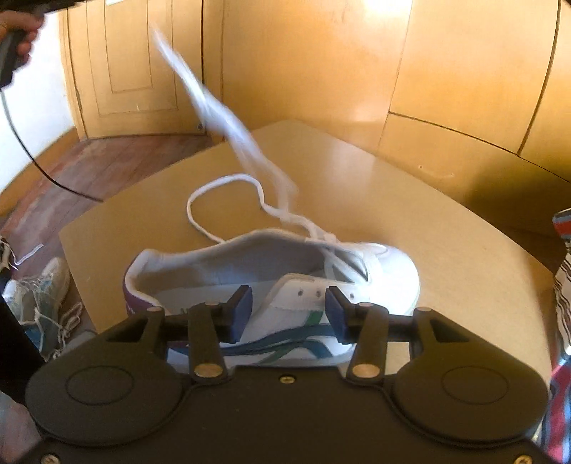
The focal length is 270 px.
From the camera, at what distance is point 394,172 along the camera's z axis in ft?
1.37

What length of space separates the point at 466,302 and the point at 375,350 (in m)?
0.26

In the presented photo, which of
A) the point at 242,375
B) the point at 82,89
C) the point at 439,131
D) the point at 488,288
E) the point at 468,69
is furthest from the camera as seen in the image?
the point at 82,89

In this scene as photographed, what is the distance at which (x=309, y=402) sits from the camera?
0.05 m

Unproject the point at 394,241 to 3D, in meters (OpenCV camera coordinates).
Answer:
(0.132, 0.000, 0.311)

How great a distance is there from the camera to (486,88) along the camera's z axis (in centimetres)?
37.3

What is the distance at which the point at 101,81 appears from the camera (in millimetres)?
942

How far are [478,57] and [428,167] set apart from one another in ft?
0.95

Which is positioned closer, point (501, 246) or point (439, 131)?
point (501, 246)

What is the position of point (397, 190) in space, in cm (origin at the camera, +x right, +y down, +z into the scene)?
(16.8, -7.9, 38.3)

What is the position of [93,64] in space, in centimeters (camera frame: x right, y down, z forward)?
(-99.9, -90.8, 86.0)

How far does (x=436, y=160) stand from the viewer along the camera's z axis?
0.52m

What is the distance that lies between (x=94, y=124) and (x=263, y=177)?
1.43 meters

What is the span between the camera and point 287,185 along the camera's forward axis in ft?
1.23

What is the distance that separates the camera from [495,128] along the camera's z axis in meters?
0.44

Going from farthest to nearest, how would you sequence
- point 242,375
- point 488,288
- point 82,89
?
1. point 82,89
2. point 488,288
3. point 242,375

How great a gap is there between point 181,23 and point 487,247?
127.2 centimetres

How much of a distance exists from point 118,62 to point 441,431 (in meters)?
1.52

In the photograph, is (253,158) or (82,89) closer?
(253,158)

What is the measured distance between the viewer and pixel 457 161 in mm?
517

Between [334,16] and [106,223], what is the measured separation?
0.55 meters

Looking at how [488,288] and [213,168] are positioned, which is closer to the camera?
[488,288]

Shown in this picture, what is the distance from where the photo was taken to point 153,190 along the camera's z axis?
0.36m
